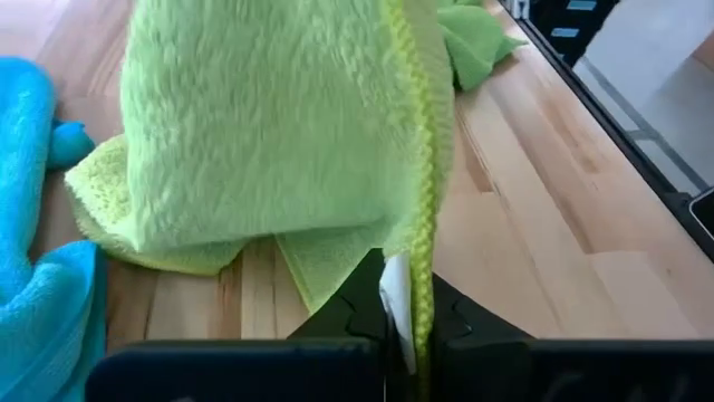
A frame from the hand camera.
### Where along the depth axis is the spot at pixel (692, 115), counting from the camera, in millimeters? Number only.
1923

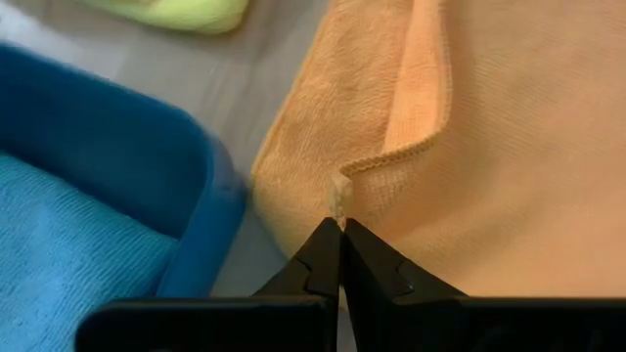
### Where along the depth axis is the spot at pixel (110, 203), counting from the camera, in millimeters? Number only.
148

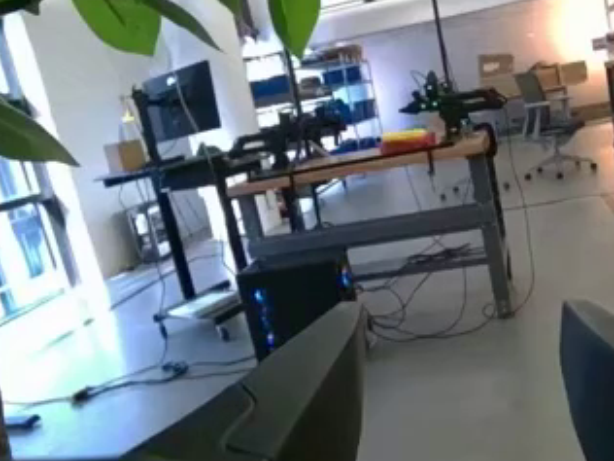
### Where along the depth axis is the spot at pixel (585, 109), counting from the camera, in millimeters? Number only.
5102

